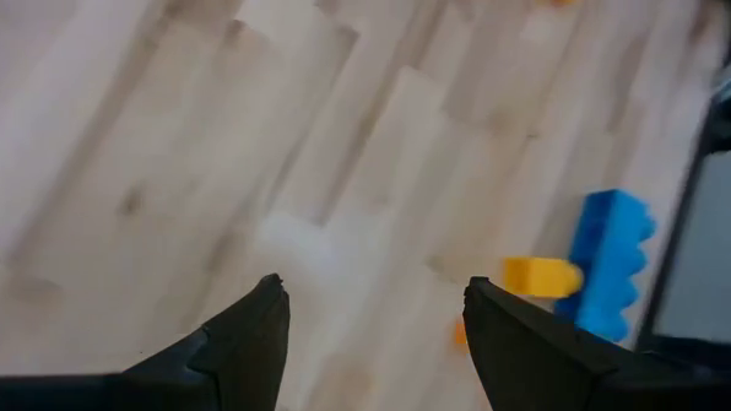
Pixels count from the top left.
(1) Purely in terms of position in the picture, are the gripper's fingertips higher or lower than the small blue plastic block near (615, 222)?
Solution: lower
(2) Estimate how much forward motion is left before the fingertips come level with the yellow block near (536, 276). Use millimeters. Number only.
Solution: 185
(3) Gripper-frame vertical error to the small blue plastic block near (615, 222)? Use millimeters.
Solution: down by 59
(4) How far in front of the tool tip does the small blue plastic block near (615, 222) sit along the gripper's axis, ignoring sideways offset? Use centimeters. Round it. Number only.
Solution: 22
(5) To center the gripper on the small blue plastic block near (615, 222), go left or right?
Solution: right
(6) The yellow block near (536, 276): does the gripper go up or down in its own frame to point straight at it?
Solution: down
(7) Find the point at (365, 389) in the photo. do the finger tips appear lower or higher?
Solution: higher
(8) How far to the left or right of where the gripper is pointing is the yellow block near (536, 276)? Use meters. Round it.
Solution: right by 0.14
